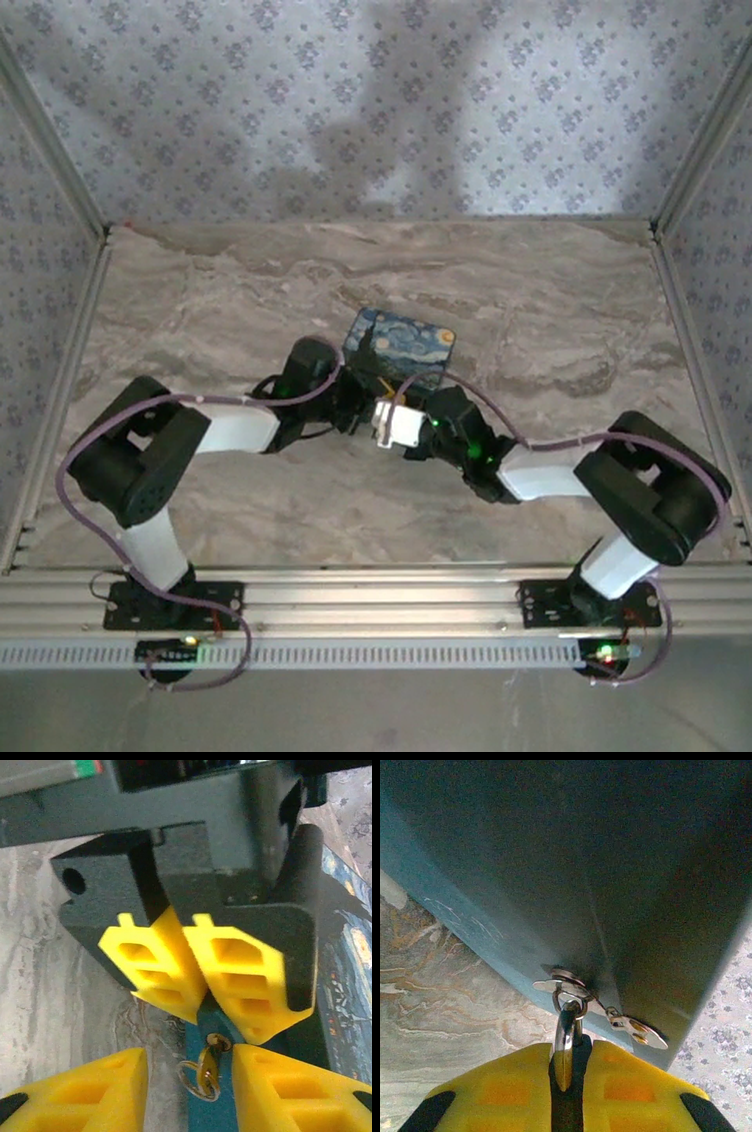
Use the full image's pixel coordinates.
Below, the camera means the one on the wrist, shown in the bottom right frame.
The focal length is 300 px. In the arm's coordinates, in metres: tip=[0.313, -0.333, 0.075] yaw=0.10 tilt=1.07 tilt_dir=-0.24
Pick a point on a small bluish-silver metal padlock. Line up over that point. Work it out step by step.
Small bluish-silver metal padlock: at (564, 1054)
Going straight down, the gripper lands at: (436, 987)
Offset right in the picture ≈ -0.007 m (as if seen from straight overhead; perspective puts the point's pixel right of the landing spot)
Offset up in the picture ≈ 0.020 m (as if seen from straight overhead; perspective puts the point's pixel below the landing spot)
Picture right, in the arm's axes = (cos(yaw), sin(yaw)) = (cos(0.10), sin(0.10)) = (0.995, 0.100)
Picture up, in the arm's axes = (-sin(yaw), cos(yaw)) = (-0.100, 0.995)
Move = offset right × picture right + offset up × picture up = -0.007 × (0.995, 0.100) + 0.020 × (-0.100, 0.995) = (-0.009, 0.019) m
Goal = tip + move = (0.313, -0.333) + (-0.009, 0.019) = (0.304, -0.314) m
Length of the move = √((-0.009)² + 0.019²) = 0.021 m
Lined up before moving (within 0.02 m)? 0.021 ≥ 0.02, so no
